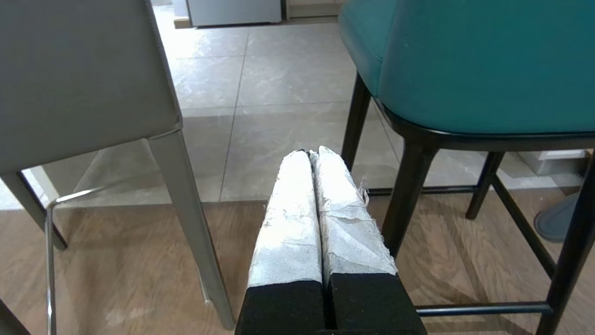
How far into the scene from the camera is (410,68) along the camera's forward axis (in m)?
0.37

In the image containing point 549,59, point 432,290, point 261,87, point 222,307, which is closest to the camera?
point 549,59

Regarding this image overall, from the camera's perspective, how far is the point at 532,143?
40.2cm

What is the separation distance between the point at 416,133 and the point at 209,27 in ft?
7.55

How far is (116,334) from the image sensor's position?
765 mm

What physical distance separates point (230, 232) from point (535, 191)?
930mm

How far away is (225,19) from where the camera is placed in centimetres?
236.4

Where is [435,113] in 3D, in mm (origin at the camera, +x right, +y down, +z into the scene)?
(148, -57, 387)

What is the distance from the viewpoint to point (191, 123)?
145.2cm

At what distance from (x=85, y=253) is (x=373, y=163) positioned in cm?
93.1

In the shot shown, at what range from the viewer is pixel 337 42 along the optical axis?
6.927 feet

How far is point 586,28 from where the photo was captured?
12.04 inches

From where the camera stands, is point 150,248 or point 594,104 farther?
point 150,248

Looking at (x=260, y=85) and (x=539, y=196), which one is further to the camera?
(x=260, y=85)

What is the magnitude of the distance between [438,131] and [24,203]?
93.2 cm

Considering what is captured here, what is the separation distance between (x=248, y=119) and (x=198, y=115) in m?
0.22

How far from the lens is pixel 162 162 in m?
0.47

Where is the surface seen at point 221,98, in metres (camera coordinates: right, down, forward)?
(-0.350, -0.317, 1.618)

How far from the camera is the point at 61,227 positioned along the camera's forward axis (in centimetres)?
100.3

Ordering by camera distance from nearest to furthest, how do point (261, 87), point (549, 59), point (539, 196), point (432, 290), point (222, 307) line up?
1. point (549, 59)
2. point (222, 307)
3. point (432, 290)
4. point (539, 196)
5. point (261, 87)

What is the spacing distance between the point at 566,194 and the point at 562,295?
567 millimetres

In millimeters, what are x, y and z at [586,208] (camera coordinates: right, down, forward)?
(434, 62, 547)

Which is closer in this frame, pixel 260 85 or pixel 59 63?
pixel 59 63
